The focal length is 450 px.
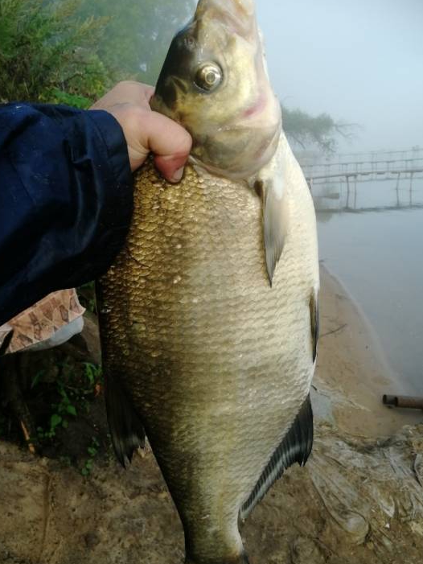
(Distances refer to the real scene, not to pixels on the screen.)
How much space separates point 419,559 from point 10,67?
687 centimetres

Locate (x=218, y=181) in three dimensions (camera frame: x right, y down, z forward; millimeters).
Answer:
(23, -335, 1511)

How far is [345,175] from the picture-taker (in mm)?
32907

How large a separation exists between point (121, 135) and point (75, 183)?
0.62 ft

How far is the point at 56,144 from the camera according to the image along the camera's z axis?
1195mm

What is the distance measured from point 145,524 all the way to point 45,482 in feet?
2.55

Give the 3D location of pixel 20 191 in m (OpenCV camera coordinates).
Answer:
(-0.47, -0.22, 1.11)

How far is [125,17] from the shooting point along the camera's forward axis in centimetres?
3104

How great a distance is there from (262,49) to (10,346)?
2430mm

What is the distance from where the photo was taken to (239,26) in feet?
4.86

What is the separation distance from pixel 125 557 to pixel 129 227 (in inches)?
103

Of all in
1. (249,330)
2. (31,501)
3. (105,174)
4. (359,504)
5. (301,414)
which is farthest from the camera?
(359,504)

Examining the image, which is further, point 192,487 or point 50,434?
point 50,434

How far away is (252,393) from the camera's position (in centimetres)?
161

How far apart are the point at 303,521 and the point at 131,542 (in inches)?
52.7

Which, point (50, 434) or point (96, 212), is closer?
point (96, 212)

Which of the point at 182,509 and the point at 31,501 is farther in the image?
the point at 31,501

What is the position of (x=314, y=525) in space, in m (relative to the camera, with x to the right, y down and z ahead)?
(0.81, 1.90, 3.50)

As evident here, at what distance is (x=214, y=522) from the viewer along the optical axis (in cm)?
175

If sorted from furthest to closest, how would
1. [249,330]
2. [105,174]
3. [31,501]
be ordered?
[31,501] → [249,330] → [105,174]

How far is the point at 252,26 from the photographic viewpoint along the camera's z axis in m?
1.49

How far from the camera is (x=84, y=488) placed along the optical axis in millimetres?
3342

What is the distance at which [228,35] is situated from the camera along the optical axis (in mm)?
1463
